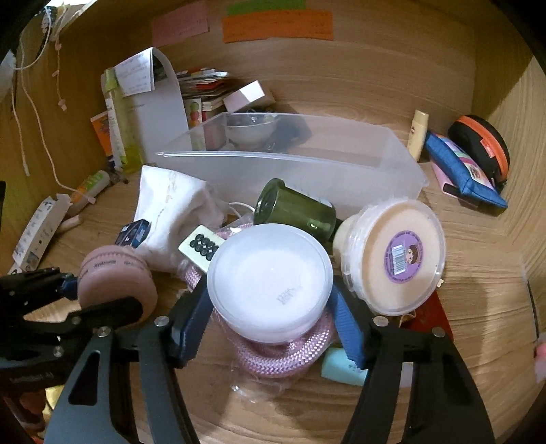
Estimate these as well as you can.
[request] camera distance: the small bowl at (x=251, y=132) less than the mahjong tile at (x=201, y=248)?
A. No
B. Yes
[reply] A
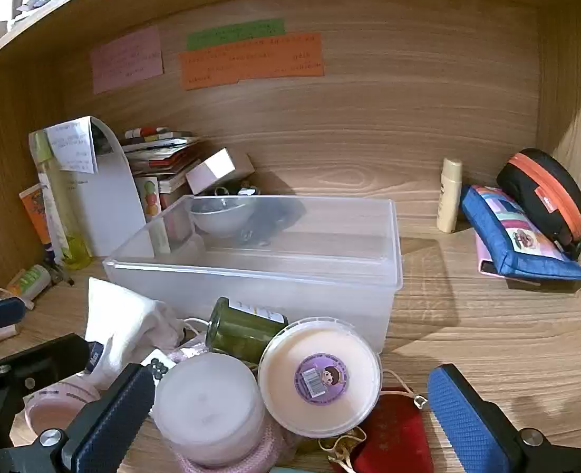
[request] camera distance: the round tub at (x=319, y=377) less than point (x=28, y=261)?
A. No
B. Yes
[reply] B
